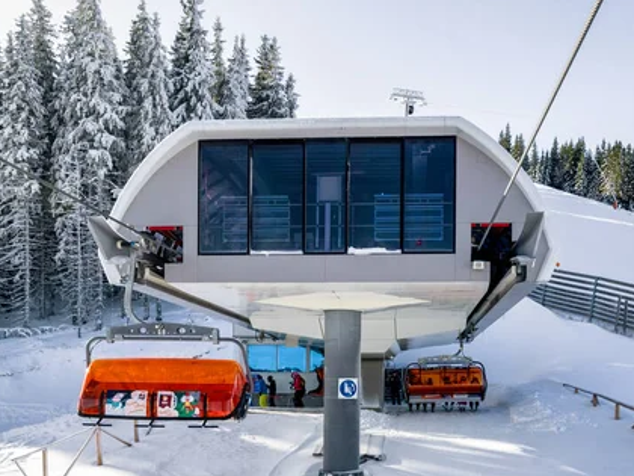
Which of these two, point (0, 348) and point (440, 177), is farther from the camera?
point (0, 348)

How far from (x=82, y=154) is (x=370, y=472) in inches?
916

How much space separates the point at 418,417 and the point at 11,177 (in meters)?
24.6

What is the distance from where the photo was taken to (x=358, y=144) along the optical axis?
9.77 meters

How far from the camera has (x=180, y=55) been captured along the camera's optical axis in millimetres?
32621

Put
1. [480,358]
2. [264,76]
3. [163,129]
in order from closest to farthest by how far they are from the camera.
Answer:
[480,358], [163,129], [264,76]

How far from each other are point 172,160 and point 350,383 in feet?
17.4

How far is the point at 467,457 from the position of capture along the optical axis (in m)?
12.1

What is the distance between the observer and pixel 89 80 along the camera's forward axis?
28251mm

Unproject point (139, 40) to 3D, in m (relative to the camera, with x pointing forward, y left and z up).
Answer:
(34.20, 10.60, 11.81)

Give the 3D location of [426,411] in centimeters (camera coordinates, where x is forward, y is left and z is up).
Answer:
(1726, -335, -532)

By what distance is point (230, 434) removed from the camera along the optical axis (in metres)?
14.4

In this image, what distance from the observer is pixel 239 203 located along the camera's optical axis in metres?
10.1

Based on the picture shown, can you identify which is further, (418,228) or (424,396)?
(424,396)

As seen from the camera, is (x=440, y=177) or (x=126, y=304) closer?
(x=126, y=304)

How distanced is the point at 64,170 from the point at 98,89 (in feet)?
14.3

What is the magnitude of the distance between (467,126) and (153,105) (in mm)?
24437

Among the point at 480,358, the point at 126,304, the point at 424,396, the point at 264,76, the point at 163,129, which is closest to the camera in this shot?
the point at 126,304

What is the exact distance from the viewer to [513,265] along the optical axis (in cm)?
888

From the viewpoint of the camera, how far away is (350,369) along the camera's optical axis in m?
10.8

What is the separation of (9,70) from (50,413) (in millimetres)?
19868

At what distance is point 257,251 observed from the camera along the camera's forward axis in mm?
9966

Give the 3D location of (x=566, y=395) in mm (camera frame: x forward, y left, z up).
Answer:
(16233, -7172, -4510)
